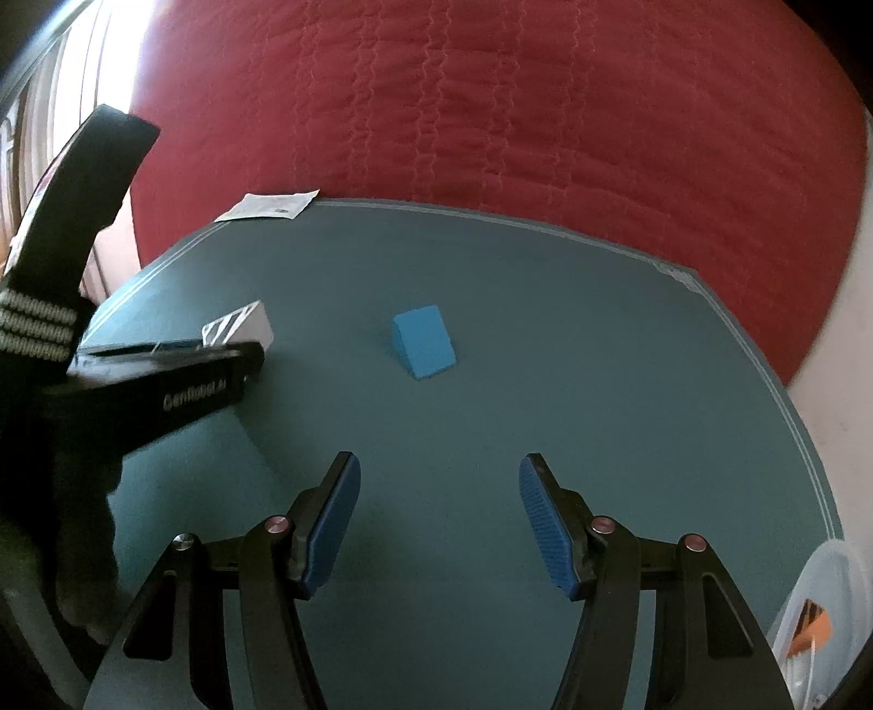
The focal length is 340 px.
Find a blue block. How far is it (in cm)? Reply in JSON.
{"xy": [419, 338], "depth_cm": 21.6}
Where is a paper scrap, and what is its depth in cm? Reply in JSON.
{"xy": [252, 205], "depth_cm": 43.0}
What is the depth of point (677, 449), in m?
0.186
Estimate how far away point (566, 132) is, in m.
0.362
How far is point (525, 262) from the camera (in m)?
0.354
